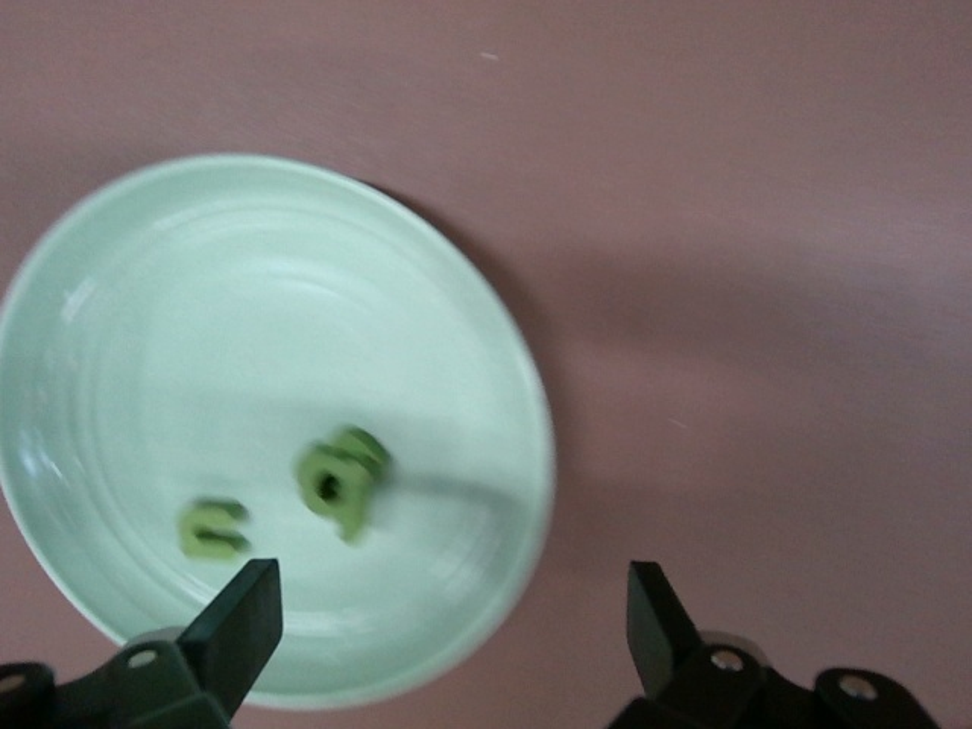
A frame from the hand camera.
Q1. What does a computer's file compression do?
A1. Makes files take up less space

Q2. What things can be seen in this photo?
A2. A round pale plate, some small green pieces, a pinkish-brown surface and two black gripper fingers are in view.

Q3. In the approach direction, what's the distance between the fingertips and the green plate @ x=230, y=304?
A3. ~5.3 centimetres

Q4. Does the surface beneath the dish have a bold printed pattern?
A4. No, it looks mostly plain, with soft shadows and a couple of faint light specks.

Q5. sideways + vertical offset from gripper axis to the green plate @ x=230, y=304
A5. Left: 8.3 centimetres; up: 8.2 centimetres

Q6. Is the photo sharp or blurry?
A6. The photo is somewhat blurry, with soft edges on most things in it.

